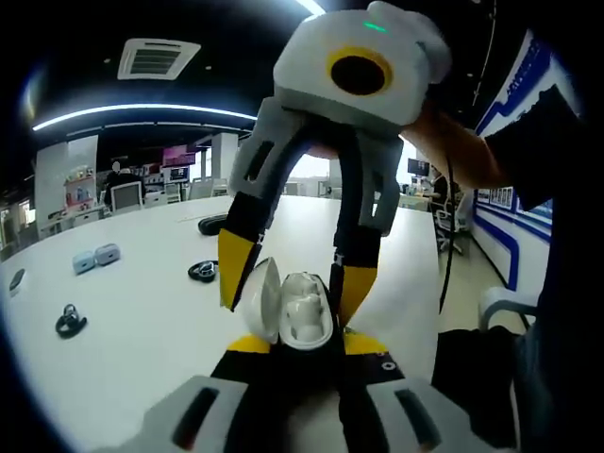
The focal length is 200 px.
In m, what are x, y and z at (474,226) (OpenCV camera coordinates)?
(2.944, -0.197, 2.588)

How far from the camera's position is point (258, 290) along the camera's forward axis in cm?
8.0

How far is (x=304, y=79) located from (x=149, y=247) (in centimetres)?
35.2

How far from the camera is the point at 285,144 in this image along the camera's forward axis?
0.102 meters

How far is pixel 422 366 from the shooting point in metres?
0.088

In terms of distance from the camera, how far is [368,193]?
107 millimetres

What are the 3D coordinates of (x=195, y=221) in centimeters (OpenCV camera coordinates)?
(-29.4, -4.5, 47.0)

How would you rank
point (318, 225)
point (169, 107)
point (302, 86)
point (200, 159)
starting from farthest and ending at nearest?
1. point (200, 159)
2. point (169, 107)
3. point (318, 225)
4. point (302, 86)

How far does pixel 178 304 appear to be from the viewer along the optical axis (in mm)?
143

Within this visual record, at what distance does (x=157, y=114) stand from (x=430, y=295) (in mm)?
5187

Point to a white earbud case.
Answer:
[294, 316]

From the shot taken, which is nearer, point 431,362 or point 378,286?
point 431,362

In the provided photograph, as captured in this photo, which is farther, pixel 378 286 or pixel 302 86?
pixel 378 286

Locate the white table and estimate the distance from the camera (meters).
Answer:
[142, 283], 0.163 meters

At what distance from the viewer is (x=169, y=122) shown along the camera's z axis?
342.9 centimetres

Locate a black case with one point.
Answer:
(217, 225)

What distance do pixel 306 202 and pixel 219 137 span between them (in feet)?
20.070

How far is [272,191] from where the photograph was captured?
0.339 ft

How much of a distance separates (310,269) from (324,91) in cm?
18.3

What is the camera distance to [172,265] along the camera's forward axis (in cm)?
21.3
